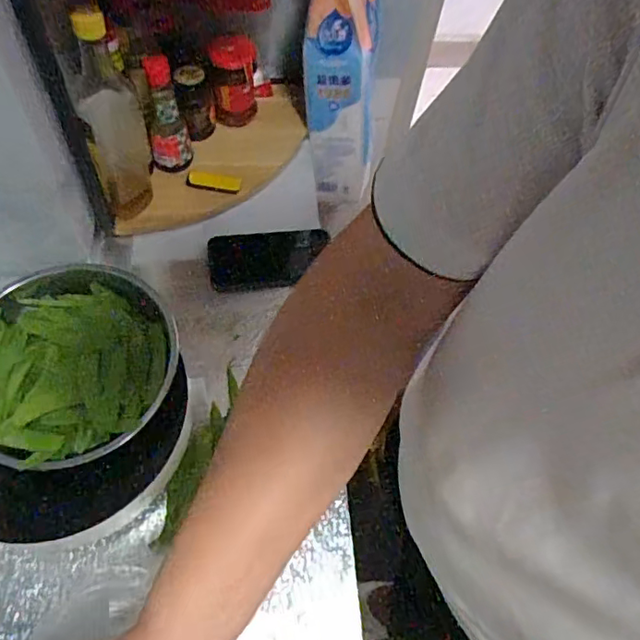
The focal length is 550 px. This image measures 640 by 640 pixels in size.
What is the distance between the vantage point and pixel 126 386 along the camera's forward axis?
0.526 metres

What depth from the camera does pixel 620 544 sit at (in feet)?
0.792

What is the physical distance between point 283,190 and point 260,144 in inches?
3.22

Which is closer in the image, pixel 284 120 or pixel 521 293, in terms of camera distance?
pixel 521 293

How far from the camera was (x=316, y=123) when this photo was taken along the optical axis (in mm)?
802

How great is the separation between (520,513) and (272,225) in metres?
0.658

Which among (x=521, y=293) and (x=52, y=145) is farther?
(x=52, y=145)

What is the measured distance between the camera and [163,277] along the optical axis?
0.692 meters

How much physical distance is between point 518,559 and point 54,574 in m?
0.431

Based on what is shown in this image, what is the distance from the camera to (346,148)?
867 mm

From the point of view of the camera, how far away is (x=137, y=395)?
52.4 cm

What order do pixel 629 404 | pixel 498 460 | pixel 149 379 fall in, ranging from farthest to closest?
pixel 149 379 → pixel 498 460 → pixel 629 404

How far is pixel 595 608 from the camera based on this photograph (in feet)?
0.859

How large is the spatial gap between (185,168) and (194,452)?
16.10 inches

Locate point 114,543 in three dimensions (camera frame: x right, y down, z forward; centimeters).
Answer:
(-20.1, 21.7, 53.4)

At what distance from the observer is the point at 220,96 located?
0.748 meters

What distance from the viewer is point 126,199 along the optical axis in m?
0.707

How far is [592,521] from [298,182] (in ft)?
2.298

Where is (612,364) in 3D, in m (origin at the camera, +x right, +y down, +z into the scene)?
(0.115, 0.017, 0.226)

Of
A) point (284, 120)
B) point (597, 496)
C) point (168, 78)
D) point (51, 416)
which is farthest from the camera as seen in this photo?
point (284, 120)

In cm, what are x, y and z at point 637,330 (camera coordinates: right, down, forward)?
(11.8, 0.4, 21.4)

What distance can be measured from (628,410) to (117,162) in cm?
63.7
